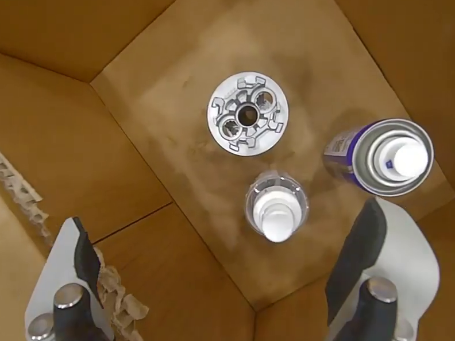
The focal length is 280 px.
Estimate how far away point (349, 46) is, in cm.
23.3
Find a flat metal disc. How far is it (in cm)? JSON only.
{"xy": [247, 121], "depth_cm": 20.8}
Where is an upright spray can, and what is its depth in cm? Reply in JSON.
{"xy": [393, 157], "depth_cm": 14.1}
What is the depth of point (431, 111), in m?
0.196
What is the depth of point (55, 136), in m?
0.179
